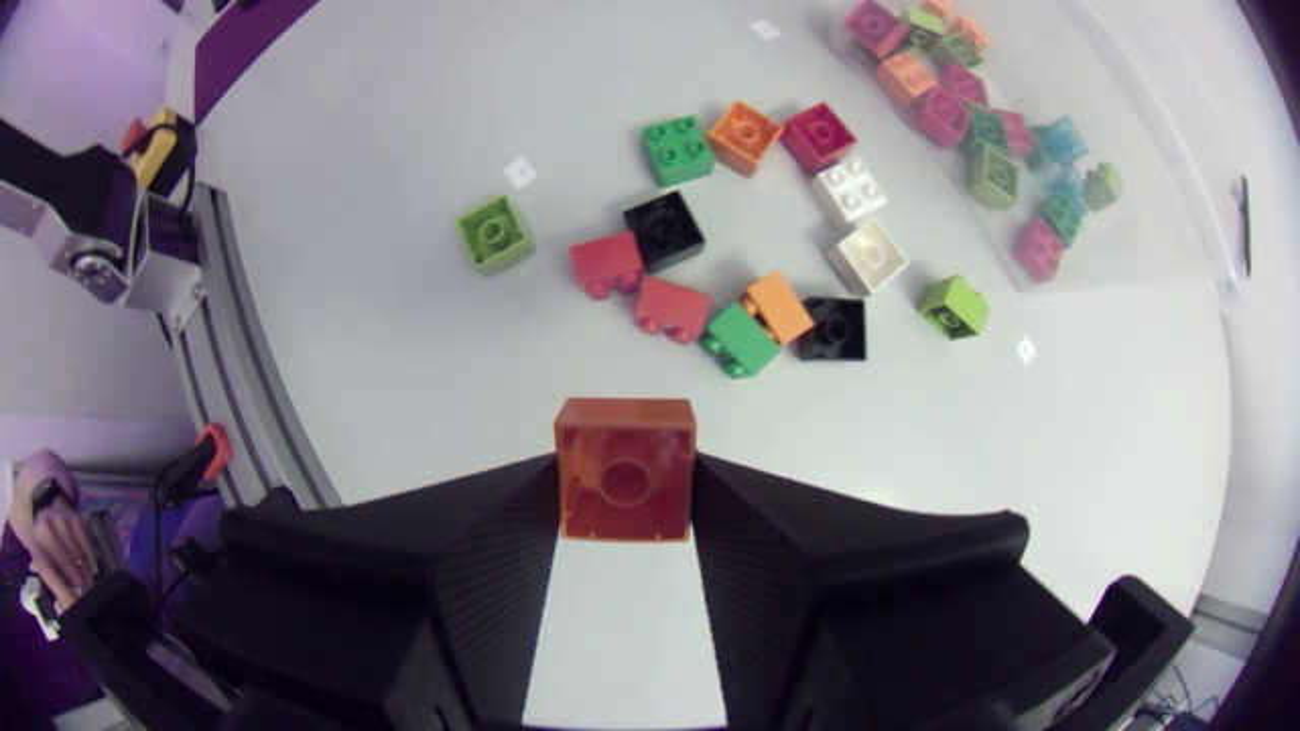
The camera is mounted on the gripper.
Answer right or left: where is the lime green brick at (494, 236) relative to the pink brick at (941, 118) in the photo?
left
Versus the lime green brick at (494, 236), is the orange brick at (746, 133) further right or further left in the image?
right
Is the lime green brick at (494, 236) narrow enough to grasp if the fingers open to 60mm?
Yes
